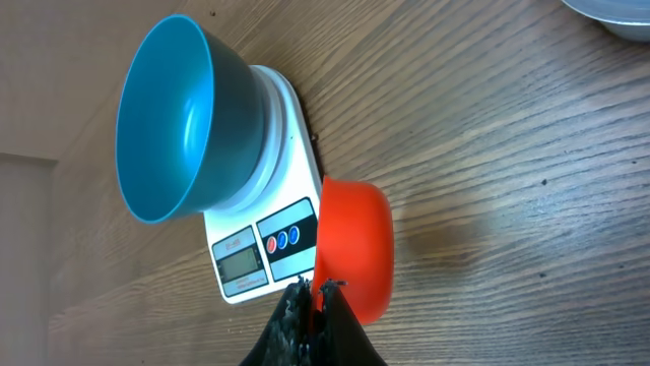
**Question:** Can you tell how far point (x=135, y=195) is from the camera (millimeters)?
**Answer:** Judging by eye, point (x=135, y=195) is 296 mm from the camera.

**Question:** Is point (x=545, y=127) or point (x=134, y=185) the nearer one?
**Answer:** Of point (x=134, y=185) and point (x=545, y=127), the one nearer the lens is point (x=545, y=127).

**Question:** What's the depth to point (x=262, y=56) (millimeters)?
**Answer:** The depth of point (x=262, y=56) is 351 mm.

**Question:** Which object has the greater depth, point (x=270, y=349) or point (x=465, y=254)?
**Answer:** Out of point (x=270, y=349) and point (x=465, y=254), the one further from the camera is point (x=465, y=254).

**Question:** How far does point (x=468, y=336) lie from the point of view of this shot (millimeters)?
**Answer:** The estimated depth of point (x=468, y=336) from the camera is 202 mm.

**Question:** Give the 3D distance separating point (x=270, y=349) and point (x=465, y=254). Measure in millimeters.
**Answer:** The direct distance between point (x=270, y=349) and point (x=465, y=254) works out to 179 mm.

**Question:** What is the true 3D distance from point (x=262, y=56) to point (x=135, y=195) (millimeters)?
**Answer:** The estimated distance from point (x=135, y=195) to point (x=262, y=56) is 188 mm.

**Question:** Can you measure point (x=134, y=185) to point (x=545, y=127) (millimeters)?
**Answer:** Point (x=134, y=185) and point (x=545, y=127) sit about 326 mm from each other.

